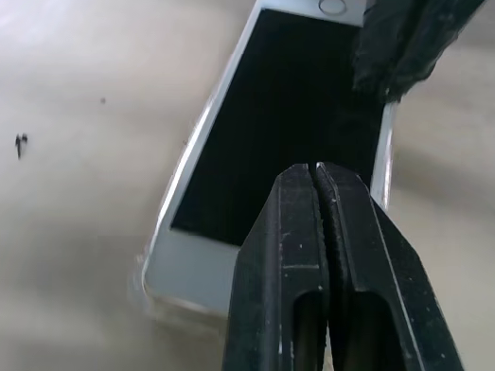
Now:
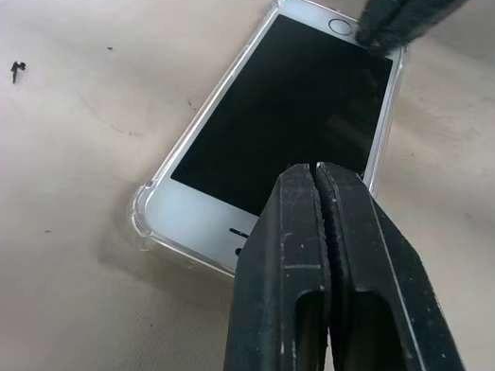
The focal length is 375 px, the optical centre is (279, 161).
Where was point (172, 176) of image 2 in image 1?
[172, 227]
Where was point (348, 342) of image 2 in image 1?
on the gripper
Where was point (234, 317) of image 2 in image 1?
on the gripper
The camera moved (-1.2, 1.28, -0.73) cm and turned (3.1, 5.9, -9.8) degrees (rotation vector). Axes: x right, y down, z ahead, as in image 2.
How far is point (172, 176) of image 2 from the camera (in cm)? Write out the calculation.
Same point in image 1: (172, 227)
Lens distortion: small
With the camera's turn undone = (172, 227) rotated by (-3.1, -5.9, 9.8) degrees = (116, 227)
Parallax in x = 116 - 172 = -56 px
Pixels from centre = 116 - 279 = -163 px
Depth = (focal length × move right - pixels from centre × move ahead) / parallax = (375 × (-1.2) - (-163) × (-0.73)) / (-56) = (-450 - 118.99) / (-56) = -568.99 / (-56) = 10.2 cm
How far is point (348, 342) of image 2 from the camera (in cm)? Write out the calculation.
Same point in image 1: it moves with the camera, so can't triangulate
Depth ≈ 6.0 cm
